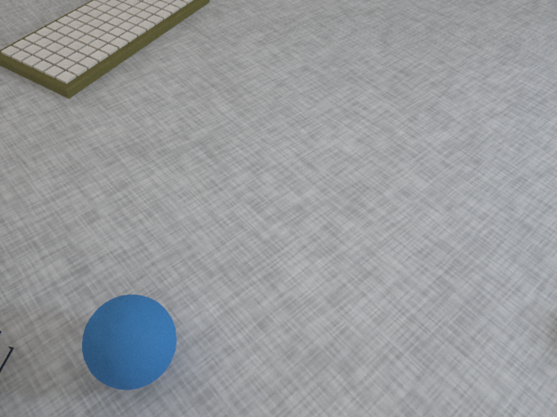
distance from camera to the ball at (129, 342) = 306 millimeters.
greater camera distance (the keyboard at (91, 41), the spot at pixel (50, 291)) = The keyboard at (91, 41).
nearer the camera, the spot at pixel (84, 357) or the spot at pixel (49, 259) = The spot at pixel (84, 357).
